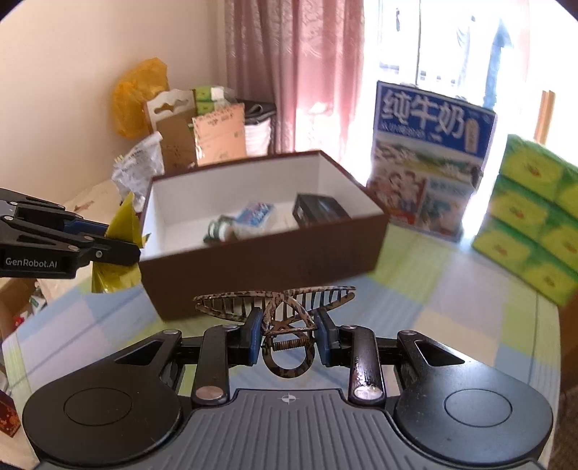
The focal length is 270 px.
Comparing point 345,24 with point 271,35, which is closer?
point 345,24

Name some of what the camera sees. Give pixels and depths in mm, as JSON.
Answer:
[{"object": "brown box", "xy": [260, 260], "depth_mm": 330}, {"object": "checked bench", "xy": [451, 296], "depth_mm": 371}]

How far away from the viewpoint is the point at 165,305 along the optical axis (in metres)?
0.333

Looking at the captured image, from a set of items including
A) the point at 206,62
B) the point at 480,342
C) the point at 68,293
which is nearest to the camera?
the point at 480,342

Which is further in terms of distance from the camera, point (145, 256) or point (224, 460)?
point (145, 256)

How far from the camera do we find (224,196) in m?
0.518

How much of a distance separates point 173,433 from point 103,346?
36.8 cm

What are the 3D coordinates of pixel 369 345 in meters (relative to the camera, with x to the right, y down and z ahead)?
(0.027, 0.031, 0.080)

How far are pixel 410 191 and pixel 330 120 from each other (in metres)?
1.040

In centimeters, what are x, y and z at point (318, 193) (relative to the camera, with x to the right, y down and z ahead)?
(7.4, -12.0, 57.0)

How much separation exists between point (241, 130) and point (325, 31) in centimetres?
70.0

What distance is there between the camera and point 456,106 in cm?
32.7

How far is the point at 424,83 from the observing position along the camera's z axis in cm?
109.4

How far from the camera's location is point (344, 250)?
1.205ft

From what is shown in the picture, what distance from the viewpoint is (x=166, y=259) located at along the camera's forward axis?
28.7cm

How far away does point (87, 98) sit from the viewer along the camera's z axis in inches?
39.99

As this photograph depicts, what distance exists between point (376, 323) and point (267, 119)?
1.291m

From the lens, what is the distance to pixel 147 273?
0.954 feet
